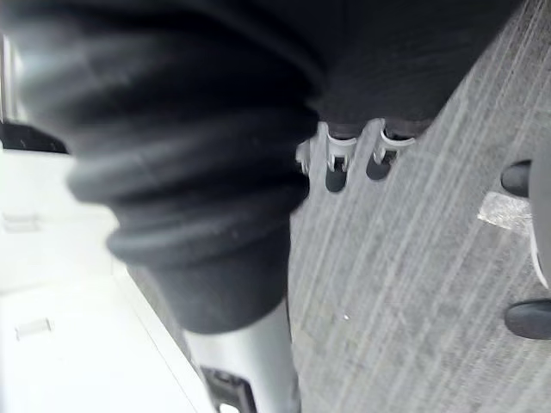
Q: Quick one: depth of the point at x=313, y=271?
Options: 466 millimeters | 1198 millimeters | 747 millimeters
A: 747 millimeters
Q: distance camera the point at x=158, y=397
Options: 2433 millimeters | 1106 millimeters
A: 1106 millimeters
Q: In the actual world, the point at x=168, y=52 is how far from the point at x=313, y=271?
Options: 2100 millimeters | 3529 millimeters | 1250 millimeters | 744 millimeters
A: 744 millimeters
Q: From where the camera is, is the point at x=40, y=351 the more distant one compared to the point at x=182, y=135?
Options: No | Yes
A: Yes
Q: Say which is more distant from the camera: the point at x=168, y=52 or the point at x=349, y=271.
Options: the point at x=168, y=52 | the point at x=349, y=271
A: the point at x=349, y=271
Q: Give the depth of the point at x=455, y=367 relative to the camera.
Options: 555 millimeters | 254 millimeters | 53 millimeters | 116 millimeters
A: 555 millimeters
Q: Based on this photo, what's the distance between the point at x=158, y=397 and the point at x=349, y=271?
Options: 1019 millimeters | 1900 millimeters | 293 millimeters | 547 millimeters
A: 1019 millimeters
